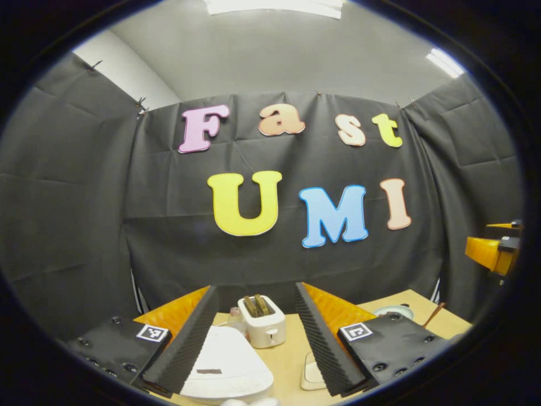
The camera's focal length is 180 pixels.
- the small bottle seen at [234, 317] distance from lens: 54 cm.
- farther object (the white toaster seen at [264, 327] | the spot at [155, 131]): The spot at [155, 131].
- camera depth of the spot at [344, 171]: 88 cm.
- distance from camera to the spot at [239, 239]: 81 cm.
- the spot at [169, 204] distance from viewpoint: 81 cm.
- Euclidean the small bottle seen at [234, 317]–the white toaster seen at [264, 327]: 16 cm.
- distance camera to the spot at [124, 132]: 73 cm.
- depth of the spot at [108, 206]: 64 cm.
